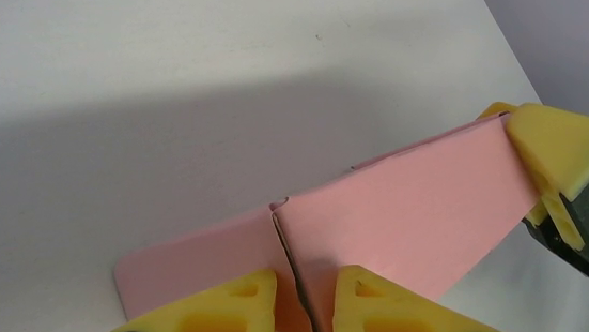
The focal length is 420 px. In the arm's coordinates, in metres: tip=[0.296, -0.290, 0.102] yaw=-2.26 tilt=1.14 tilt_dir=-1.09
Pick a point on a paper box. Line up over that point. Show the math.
Paper box: at (416, 211)
Spot straight below the gripper: (314, 291)
Gap right in the image ≈ 0.029 m
Gap up in the image ≈ 0.023 m
Image right, in the arm's axes = (cos(yaw), sin(yaw)) = (cos(-2.26), sin(-2.26)) = (-0.636, -0.772)
Image up, in the arm's axes = (-sin(yaw), cos(yaw)) = (0.772, -0.636)
Move = gap right × image right + gap up × image up = 0.029 × (-0.636, -0.772) + 0.023 × (0.772, -0.636) = (-0.001, -0.037) m
Target = tip + move = (0.296, -0.290) + (-0.001, -0.037) = (0.295, -0.327) m
Length of the move = √((-0.001)² + (-0.037)²) = 0.037 m
Lined up already (within 0.02 m)? 0.037 ≥ 0.02, so no
